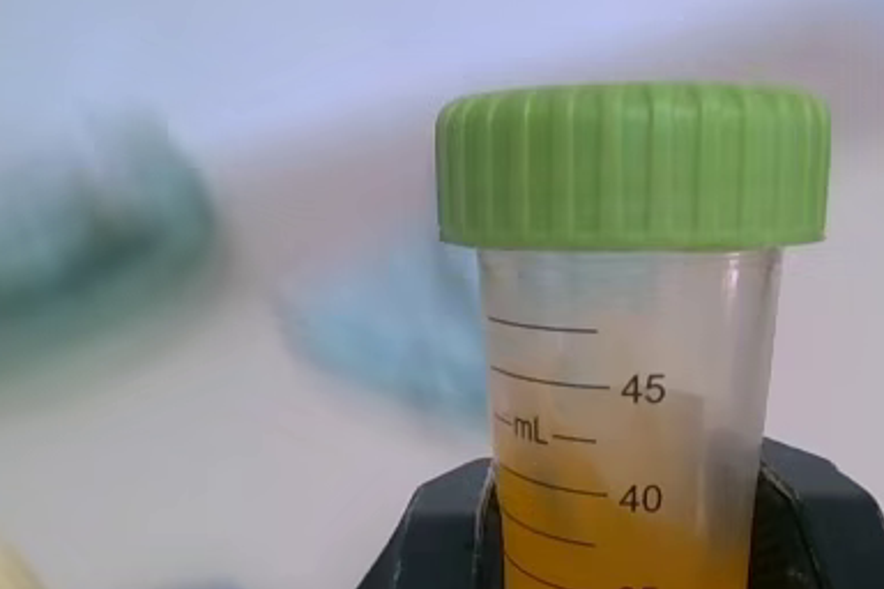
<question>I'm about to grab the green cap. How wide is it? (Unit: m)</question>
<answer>0.012 m</answer>
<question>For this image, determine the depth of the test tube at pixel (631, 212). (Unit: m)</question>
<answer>0.067 m</answer>
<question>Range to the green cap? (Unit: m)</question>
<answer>0.067 m</answer>
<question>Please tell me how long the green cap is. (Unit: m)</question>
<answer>0.032 m</answer>
